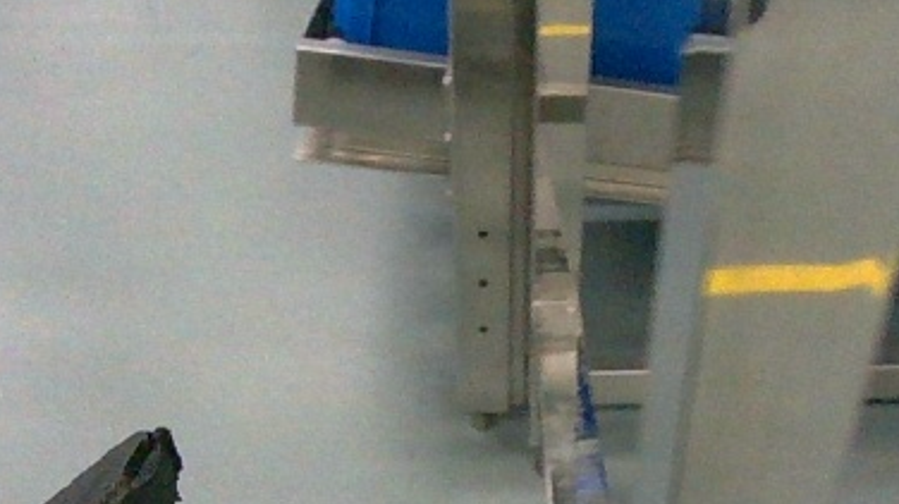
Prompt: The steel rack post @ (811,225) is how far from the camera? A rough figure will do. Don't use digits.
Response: eighteen centimetres

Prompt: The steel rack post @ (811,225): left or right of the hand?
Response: right

